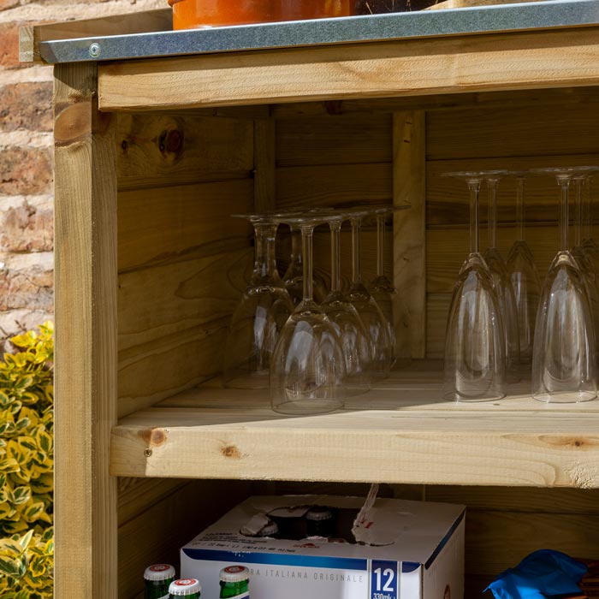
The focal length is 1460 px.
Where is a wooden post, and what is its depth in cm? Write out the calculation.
Location: (410, 222)
Edges: (408, 110), (415, 357)
Apparent size = √((415 - 408)² + (357 - 110)²) = 247 px
True size ≈ 27.5 cm
Distance from the camera = focal length · true size / apparent size = 1460 · 27.5 / 247 = 162.6 cm
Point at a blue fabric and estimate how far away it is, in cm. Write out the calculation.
Location: (540, 577)
Edges: (485, 589), (586, 567)
Apparent size = √((586 - 485)² + (589 - 567)²) = 103 px
True size ≈ 10.2 cm
Distance from the camera = focal length · true size / apparent size = 1460 · 10.2 / 103 = 144.6 cm
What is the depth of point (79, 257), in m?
1.284
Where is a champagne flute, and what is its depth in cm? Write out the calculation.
Location: (563, 319)
Edges: (561, 169), (565, 401)
Apparent size = √((565 - 561)² + (401 - 169)²) = 232 px
True size ≈ 22.0 cm
Distance from the camera = focal length · true size / apparent size = 1460 · 22.0 / 232 = 138.4 cm
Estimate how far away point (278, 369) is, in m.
1.389
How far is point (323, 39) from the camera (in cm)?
121.2
